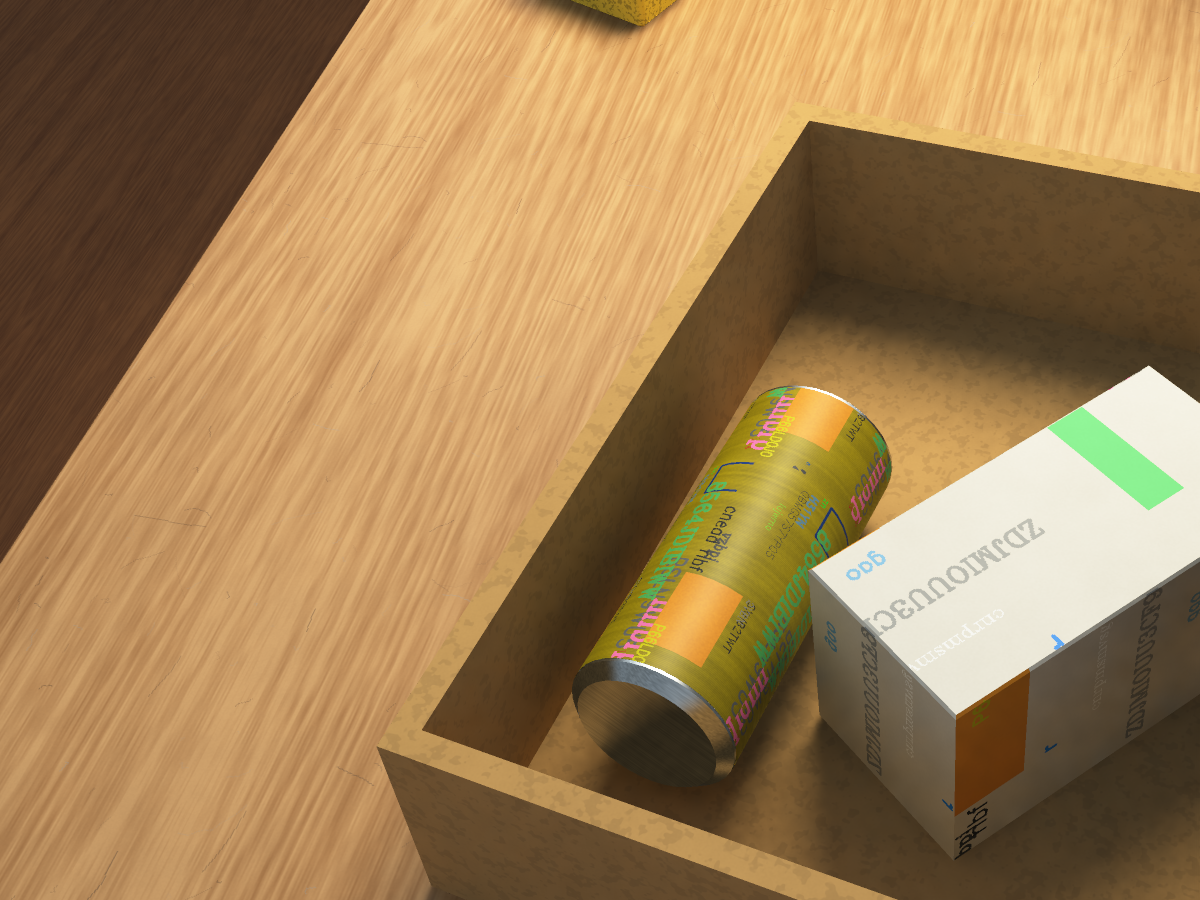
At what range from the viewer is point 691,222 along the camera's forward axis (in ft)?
2.44

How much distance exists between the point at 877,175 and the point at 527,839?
0.955 ft

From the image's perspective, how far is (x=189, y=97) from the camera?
6.532 feet

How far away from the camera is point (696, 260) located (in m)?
0.61

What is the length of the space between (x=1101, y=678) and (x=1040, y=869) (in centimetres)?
6.0

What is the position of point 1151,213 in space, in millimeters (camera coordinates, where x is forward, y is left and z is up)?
(617, -187, 80)

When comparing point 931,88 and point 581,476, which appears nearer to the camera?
point 581,476

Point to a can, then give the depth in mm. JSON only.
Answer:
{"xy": [731, 589], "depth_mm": 533}

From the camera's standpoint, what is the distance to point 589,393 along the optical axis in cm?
68.2

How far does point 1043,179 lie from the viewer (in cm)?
62.7

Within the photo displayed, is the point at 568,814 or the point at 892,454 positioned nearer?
the point at 568,814

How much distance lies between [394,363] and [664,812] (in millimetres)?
235

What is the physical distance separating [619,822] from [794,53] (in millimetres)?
448

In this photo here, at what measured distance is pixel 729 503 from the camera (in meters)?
0.56

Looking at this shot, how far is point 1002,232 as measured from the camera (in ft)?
2.14

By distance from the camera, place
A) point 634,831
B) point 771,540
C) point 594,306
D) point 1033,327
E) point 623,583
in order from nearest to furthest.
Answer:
point 634,831, point 771,540, point 623,583, point 1033,327, point 594,306

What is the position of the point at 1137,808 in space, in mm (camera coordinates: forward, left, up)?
(530, -157, -105)

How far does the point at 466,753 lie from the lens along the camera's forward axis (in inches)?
19.20
